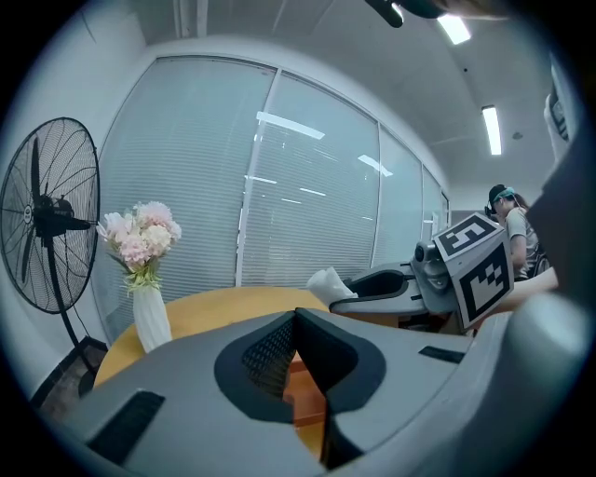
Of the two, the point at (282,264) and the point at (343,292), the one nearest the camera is the point at (343,292).
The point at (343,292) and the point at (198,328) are 503 mm apart.
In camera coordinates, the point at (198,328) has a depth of 365 mm.
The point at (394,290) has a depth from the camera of 157 mm.
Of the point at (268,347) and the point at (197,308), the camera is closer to the point at (268,347).
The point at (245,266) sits 828 mm from the camera.
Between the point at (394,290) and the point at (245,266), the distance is 816 mm.
